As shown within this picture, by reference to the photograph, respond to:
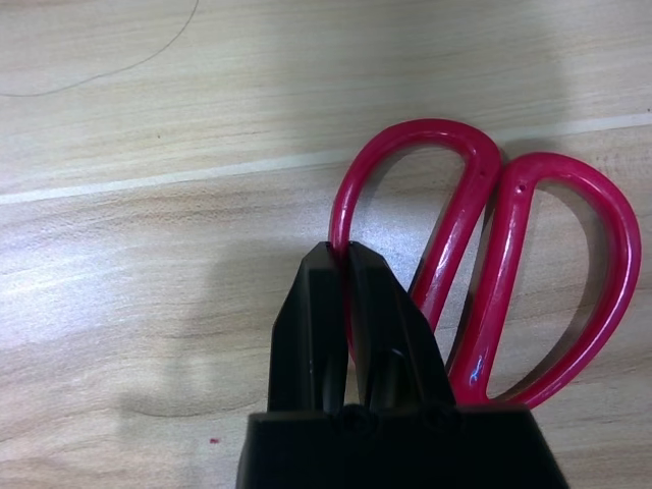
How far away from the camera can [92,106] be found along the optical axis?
0.14 metres

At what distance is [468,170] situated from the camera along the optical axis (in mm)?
123

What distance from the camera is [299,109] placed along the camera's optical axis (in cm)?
13.9

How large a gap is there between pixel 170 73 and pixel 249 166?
4.2 centimetres

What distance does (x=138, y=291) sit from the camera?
0.14 meters

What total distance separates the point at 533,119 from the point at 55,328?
0.605 ft

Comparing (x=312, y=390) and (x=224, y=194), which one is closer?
(x=312, y=390)

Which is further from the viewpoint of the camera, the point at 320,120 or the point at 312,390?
the point at 320,120

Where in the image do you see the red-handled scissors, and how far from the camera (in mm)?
[617,233], 121 mm

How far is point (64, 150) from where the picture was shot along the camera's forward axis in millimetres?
141

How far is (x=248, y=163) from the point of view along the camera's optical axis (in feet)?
0.46

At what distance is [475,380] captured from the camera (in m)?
0.12

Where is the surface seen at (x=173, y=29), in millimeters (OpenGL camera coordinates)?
(-53, 75, -137)

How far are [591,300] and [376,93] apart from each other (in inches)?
3.99

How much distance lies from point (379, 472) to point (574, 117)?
5.37 inches

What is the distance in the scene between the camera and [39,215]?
142 mm

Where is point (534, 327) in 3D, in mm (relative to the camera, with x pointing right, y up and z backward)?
(71, -27, -137)
